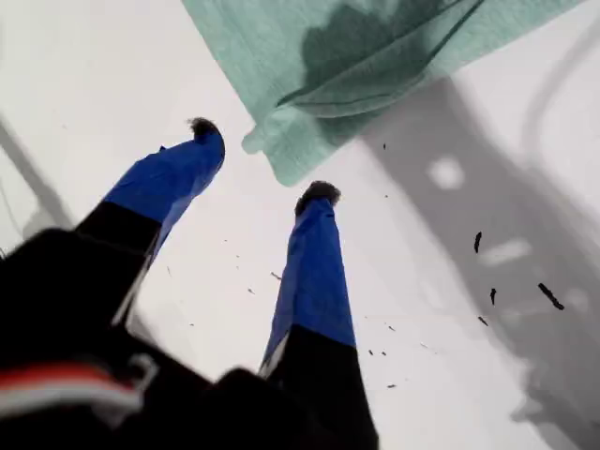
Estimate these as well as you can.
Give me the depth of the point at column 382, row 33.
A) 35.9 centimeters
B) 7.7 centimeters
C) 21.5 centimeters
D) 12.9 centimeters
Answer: C
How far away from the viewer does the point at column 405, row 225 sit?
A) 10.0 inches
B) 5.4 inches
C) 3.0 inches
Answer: A
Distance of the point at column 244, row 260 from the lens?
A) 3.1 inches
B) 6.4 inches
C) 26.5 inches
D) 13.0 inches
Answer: D
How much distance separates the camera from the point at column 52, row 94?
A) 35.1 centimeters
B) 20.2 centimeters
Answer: A
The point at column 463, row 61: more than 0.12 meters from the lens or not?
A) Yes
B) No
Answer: A
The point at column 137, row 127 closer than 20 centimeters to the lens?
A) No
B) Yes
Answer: A
